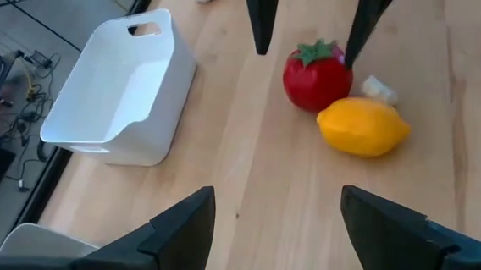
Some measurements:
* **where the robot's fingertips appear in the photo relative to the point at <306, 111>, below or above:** Below
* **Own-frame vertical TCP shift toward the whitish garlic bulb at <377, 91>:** Up
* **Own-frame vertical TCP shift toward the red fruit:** Up
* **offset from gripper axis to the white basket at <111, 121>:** 8.9 in left, 1.5 in down
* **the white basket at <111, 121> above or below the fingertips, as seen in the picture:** Above
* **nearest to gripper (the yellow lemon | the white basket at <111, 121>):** The yellow lemon
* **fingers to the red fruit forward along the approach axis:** 6.5 in
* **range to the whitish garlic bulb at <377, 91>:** 10.0 in
